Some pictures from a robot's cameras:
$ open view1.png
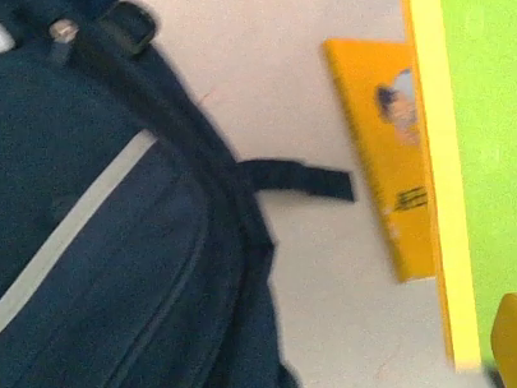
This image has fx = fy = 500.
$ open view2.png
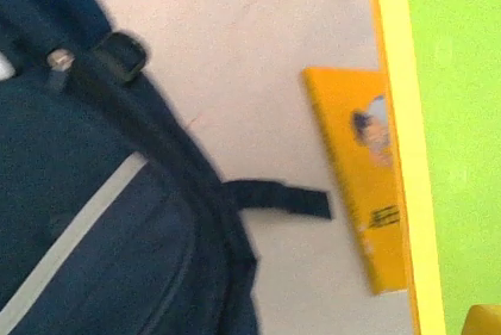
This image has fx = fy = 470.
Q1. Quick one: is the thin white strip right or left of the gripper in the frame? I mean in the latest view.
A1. Left

